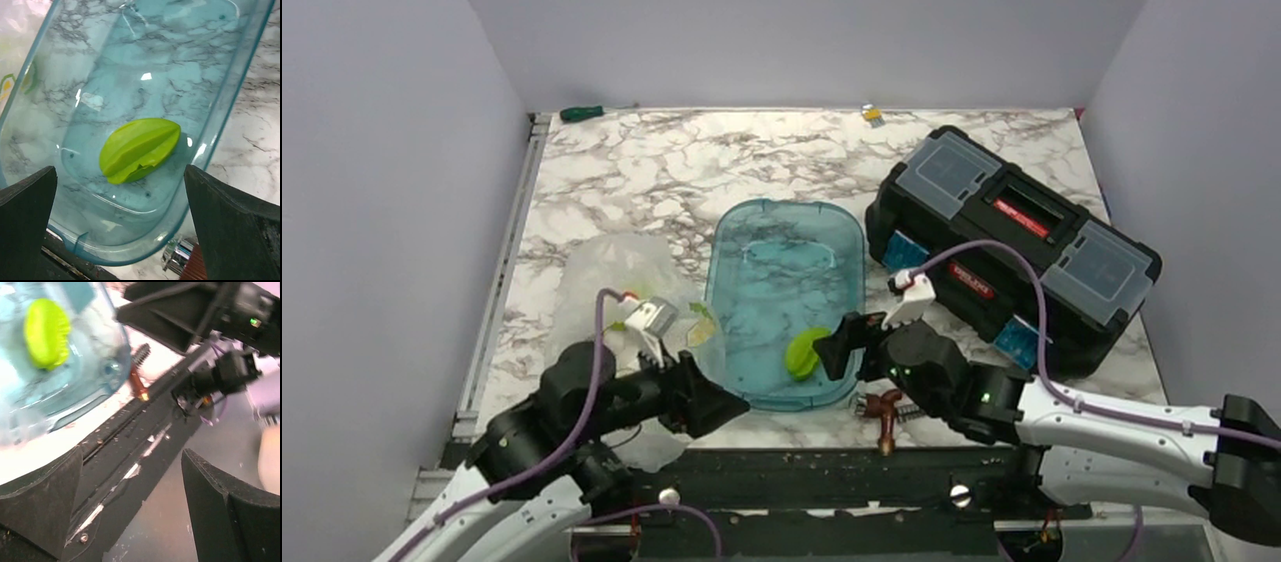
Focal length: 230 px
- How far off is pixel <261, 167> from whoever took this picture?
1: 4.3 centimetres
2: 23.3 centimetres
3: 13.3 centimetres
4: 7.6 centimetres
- 2
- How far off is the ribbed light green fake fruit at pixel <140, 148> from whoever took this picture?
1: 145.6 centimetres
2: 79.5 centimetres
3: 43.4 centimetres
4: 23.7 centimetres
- 4
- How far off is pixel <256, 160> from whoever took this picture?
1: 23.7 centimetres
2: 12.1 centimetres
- 1
